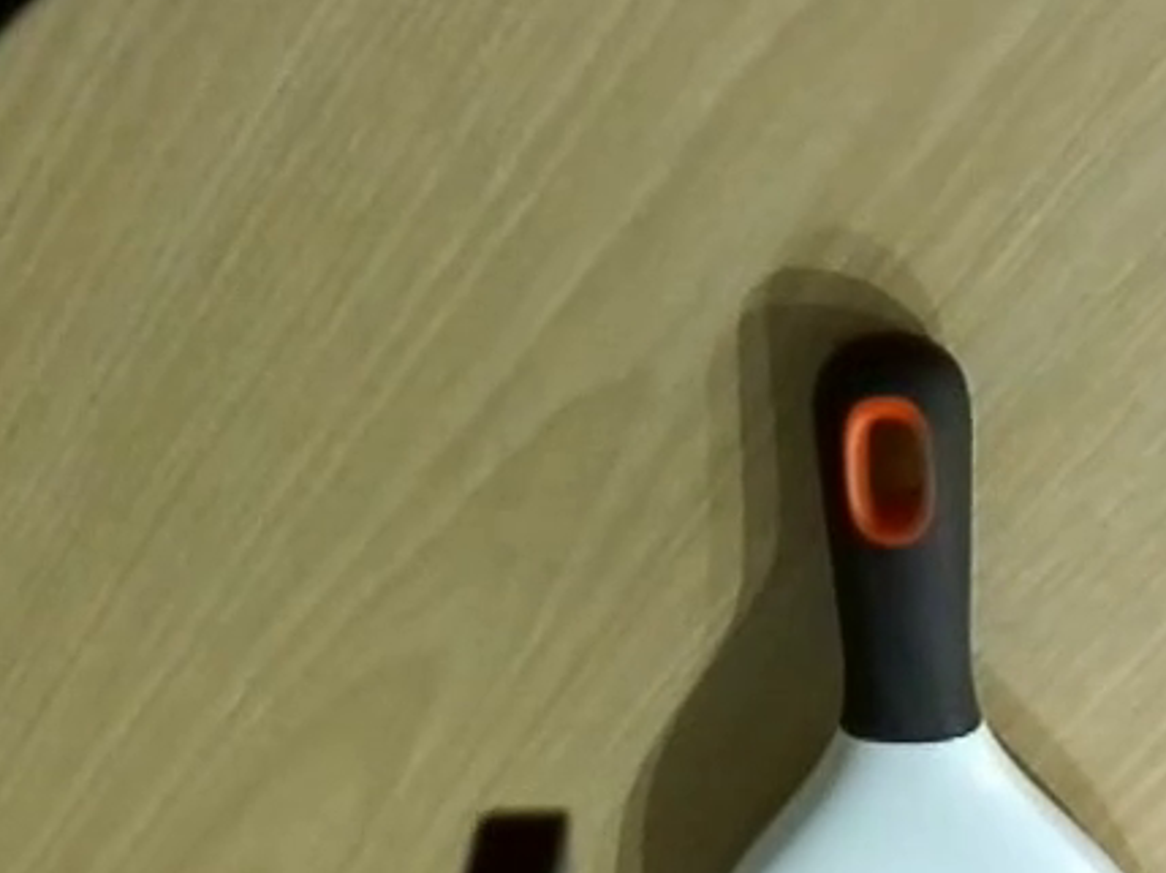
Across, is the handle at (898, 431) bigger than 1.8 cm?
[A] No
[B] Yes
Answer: [B]
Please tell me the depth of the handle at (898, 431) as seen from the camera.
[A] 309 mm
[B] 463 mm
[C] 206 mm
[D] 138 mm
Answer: [B]
